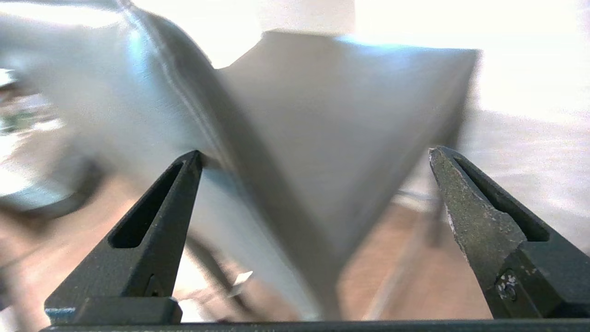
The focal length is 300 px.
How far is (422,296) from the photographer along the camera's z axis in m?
0.73

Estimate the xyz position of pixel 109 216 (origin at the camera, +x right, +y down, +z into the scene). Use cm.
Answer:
(-74.3, 19.4, 117.2)

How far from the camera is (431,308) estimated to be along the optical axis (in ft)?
2.34

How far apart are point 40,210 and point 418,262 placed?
1.33m

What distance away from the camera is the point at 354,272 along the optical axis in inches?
31.95

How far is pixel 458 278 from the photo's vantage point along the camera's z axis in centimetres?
74.2

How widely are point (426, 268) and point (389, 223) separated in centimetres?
16.0

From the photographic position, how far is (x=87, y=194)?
4.025ft

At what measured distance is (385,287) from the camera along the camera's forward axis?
769 mm

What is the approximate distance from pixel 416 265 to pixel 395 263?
53 mm

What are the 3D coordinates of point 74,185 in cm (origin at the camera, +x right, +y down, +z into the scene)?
(-87.8, 7.3, 116.4)

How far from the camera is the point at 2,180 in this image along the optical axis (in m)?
0.96

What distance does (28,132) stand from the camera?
3.303ft

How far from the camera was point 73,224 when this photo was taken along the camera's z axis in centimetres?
117.8

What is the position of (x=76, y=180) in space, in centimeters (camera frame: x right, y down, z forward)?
(-88.1, 5.3, 117.5)
